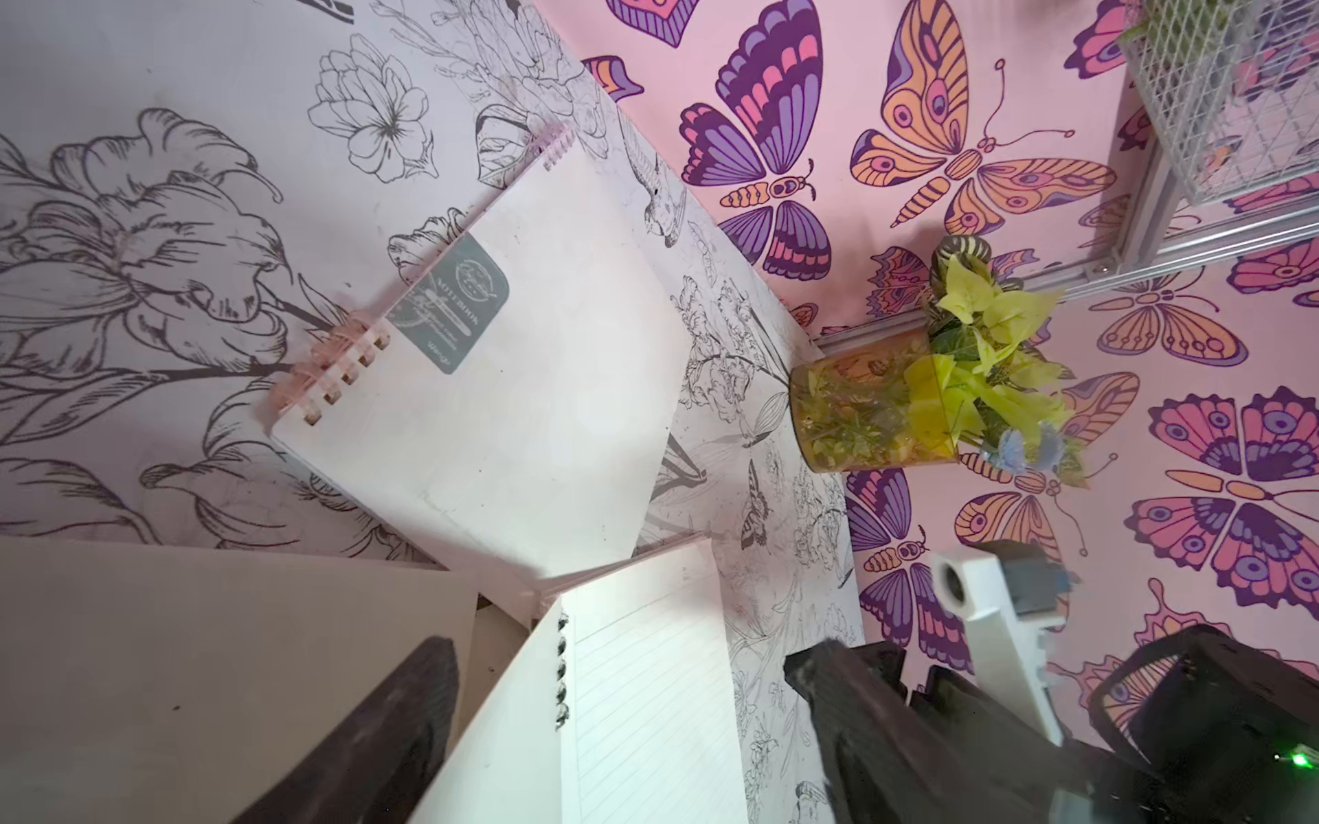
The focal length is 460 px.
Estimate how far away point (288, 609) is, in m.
0.148
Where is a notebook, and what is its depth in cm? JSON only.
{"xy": [483, 413], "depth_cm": 21.1}
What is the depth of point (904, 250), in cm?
62.2
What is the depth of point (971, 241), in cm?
54.9
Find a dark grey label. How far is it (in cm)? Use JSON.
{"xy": [446, 310], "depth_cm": 20.7}
